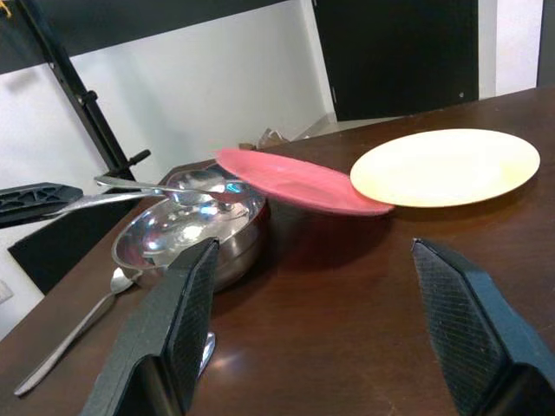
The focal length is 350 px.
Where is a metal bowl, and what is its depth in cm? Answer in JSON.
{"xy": [170, 227], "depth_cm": 39.9}
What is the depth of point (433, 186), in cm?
40.2
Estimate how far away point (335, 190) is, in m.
0.41
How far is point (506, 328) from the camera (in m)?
0.07
